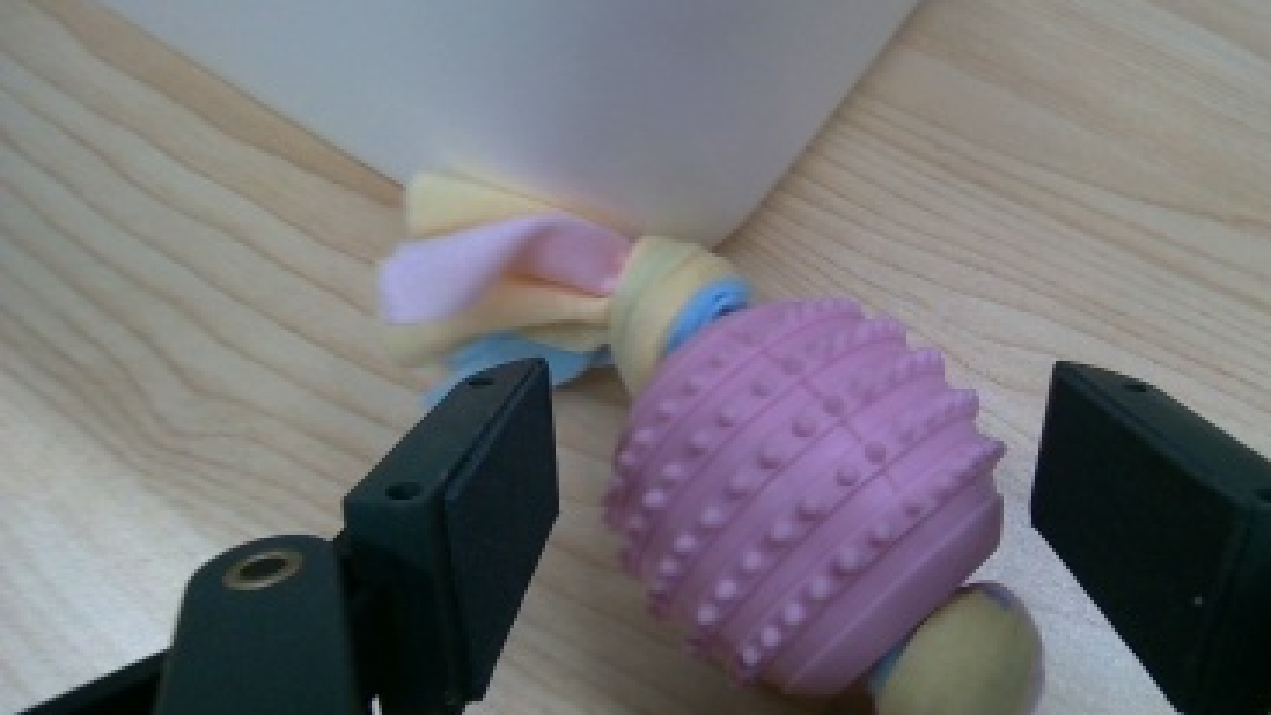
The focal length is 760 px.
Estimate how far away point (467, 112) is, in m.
0.118
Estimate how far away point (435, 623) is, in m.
0.068
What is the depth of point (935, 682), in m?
0.092
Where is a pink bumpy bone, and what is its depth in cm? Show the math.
Position in the image: (803, 505)
Endpoints: (659, 613), (939, 358)
Apparent size = sqrt((939 - 659)^2 + (613 - 358)^2) = 379 px
True size: about 4.3 cm
Distance = focal length * true size / apparent size = 760 * 4.3 / 379 = 8.6 cm
